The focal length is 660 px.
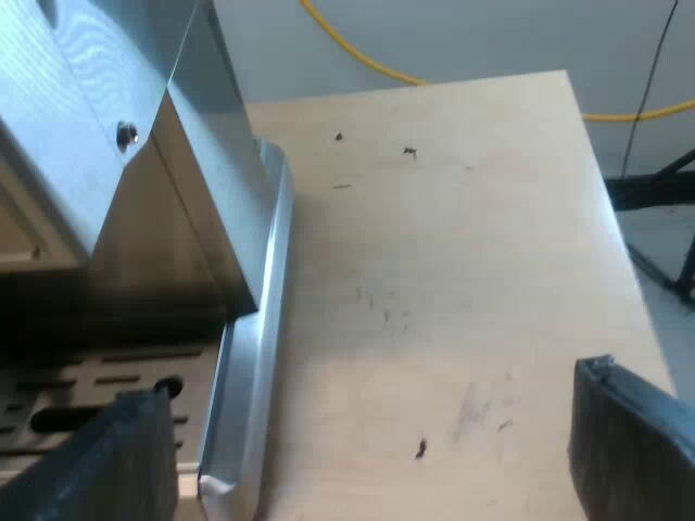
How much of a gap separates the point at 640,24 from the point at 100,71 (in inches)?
45.38

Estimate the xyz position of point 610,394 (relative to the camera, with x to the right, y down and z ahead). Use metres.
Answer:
(0.037, 0.018, 0.098)

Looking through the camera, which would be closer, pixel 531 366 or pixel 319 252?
pixel 531 366

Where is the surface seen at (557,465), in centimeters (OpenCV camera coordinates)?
(12.4, 11.9, 41.2)

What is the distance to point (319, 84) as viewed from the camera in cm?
125.4

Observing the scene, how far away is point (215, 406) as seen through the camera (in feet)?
1.320

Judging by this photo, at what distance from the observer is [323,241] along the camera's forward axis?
1.839 ft

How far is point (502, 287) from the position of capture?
50.7 cm

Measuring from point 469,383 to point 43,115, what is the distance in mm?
322

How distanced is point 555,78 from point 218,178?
41.9cm

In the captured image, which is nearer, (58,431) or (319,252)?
(58,431)

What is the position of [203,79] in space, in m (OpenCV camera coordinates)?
(-0.085, -0.107, 0.369)

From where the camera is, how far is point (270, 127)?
0.672 metres

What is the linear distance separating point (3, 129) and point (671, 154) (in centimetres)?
144.0

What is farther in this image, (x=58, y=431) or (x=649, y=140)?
(x=649, y=140)

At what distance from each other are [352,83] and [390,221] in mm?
760

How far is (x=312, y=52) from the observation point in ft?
3.958

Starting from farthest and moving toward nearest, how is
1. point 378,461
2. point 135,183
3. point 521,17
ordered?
point 521,17
point 378,461
point 135,183

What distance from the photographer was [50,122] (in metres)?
0.228

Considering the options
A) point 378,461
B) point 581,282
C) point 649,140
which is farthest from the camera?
point 649,140

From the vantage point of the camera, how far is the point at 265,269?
47.0 cm

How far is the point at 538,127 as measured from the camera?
62.2 cm

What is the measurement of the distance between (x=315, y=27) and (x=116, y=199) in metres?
0.890
